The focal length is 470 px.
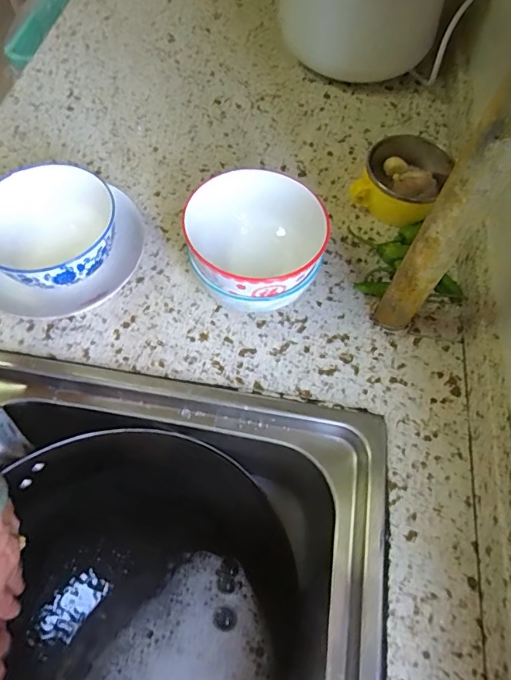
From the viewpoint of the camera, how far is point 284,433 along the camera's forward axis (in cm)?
42.3

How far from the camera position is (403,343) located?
0.454 metres

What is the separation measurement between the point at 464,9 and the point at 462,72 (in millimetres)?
78

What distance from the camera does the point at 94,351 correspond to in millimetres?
442

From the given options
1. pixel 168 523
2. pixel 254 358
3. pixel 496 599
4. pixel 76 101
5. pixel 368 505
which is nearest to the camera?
pixel 496 599

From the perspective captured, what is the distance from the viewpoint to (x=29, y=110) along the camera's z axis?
0.576 meters

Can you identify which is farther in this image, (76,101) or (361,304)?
(76,101)

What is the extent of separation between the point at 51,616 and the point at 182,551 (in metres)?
0.136

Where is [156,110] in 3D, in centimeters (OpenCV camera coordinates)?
(-12.9, -29.9, 58.2)

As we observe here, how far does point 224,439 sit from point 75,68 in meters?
0.549

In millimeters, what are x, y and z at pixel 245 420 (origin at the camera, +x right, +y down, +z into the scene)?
(-9, 71, 428)

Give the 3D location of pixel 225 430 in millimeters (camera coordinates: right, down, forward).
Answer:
(-26, 80, 426)

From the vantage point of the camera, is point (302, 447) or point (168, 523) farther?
point (168, 523)

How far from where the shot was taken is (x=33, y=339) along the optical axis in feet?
1.462

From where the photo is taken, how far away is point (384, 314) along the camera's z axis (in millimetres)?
443

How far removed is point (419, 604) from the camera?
367 millimetres

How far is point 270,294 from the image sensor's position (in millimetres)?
397

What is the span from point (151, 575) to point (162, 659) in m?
0.074

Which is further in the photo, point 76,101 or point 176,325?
point 76,101

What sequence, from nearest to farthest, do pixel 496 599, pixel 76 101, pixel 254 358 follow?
pixel 496 599 → pixel 254 358 → pixel 76 101

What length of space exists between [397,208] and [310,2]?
361 millimetres

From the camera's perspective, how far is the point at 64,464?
437mm

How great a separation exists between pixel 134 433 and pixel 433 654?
11.44 inches
